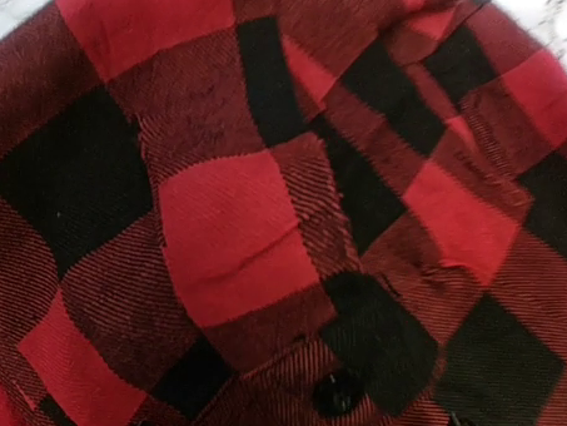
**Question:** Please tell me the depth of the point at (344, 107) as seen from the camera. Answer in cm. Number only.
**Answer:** 11.7

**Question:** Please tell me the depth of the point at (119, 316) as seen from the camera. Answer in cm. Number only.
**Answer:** 9.7

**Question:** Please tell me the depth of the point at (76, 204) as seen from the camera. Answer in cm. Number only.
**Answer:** 9.9

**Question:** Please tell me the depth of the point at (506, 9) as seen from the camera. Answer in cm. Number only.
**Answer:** 18.1

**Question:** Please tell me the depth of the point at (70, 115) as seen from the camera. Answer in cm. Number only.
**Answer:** 9.4

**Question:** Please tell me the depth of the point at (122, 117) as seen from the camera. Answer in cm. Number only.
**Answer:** 9.9

